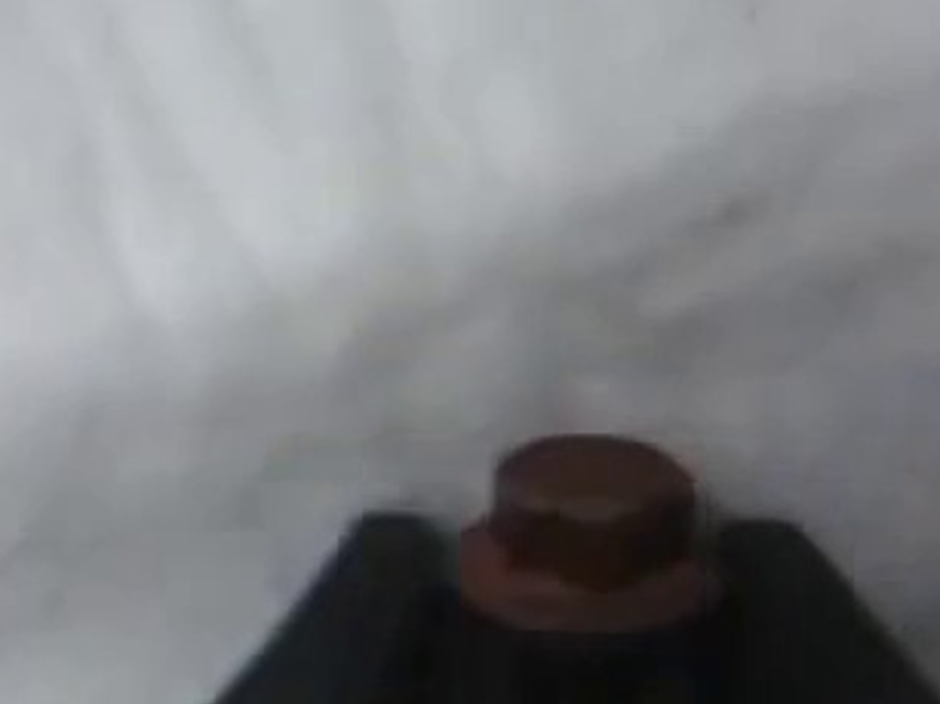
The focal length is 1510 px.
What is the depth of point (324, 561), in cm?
12.3
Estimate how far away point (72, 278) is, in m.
0.119
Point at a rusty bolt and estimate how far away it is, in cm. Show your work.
Position in the image: (582, 548)
Edge pixels: (468, 534), (695, 534)
Size in pixels = 695 − 468 = 227 px
Real size ≈ 1.7 cm
Distance from the camera = focal length × real size ÷ size in pixels = 1510 × 1.7 ÷ 227 = 11.3 cm
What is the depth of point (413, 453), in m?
0.122
